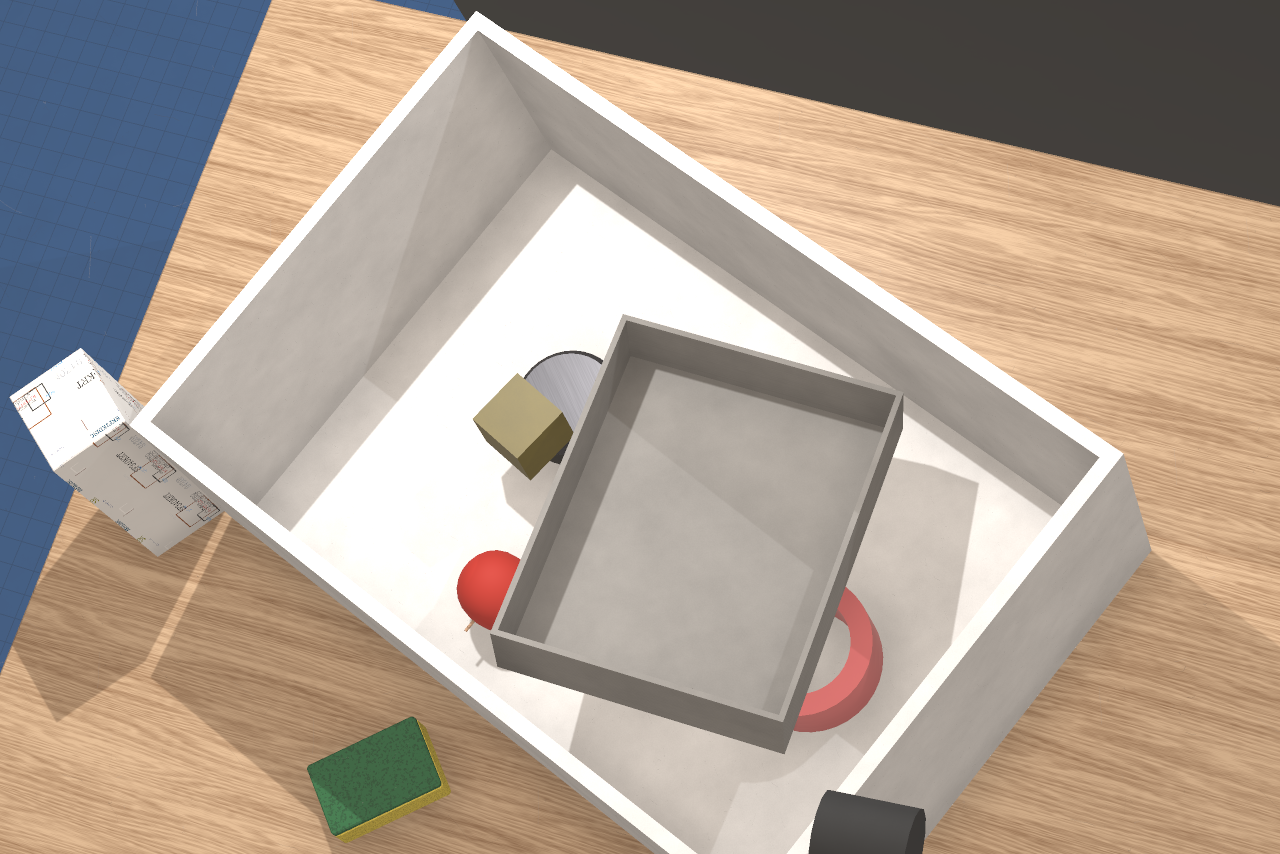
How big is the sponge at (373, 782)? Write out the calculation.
Real size ≈ 9.5 cm
Endpoints: (321, 807), (435, 753)
Size in pixels = sqrt((435 - 321)^2 + (807 - 753)^2) = 126 px
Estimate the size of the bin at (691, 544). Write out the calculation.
Real size ≈ 28.5 cm
Endpoints: (632, 707), (761, 353)
Size in pixels = sqrt((761 - 632)^2 + (707 - 353)^2) = 377 px
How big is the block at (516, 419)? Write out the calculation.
Real size ≈ 6.4 cm
Endpoints: (494, 397), (553, 455)
Size in pixels = sqrt((553 - 494)^2 + (455 - 397)^2) = 83 px
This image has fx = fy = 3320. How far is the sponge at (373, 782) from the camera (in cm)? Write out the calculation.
Distance = focal length * real size / size in pixels = 3320 * 9.5 / 126 = 250.3 cm
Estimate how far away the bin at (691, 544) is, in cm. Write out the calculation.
Distance = focal length * real size / size in pixels = 3320 * 28.5 / 377 = 251.0 cm
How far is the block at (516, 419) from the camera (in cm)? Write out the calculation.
Distance = focal length * real size / size in pixels = 3320 * 6.4 / 83 = 256.0 cm
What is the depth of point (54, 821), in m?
2.570
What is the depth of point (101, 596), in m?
2.625
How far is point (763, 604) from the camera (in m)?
2.406
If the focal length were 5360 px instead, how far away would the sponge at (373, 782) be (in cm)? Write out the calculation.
Distance = focal length * real size / size in pixels = 5360 * 9.5 / 126 = 404.1 cm
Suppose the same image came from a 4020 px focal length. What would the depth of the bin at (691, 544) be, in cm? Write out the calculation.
Distance = focal length * real size / size in pixels = 4020 * 28.5 / 377 = 303.9 cm
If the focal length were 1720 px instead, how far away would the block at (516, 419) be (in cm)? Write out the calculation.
Distance = focal length * real size / size in pixels = 1720 * 6.4 / 83 = 132.6 cm
